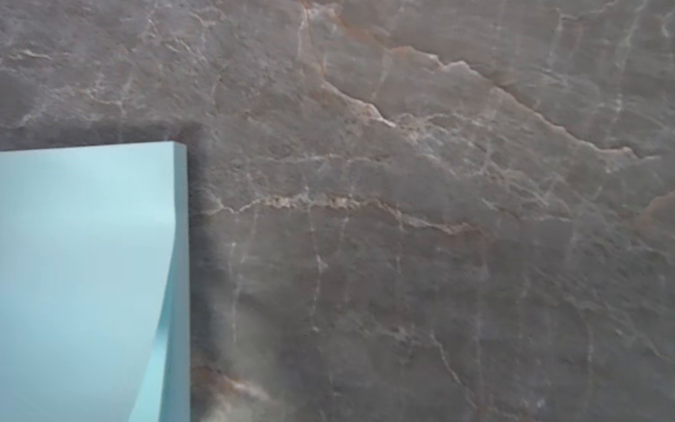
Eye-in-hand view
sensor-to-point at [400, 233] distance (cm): 13.7
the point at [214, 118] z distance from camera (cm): 14.3
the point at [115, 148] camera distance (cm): 13.9
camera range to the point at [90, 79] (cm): 14.6
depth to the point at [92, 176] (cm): 14.0
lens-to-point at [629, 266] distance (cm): 13.2
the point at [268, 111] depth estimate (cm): 14.2
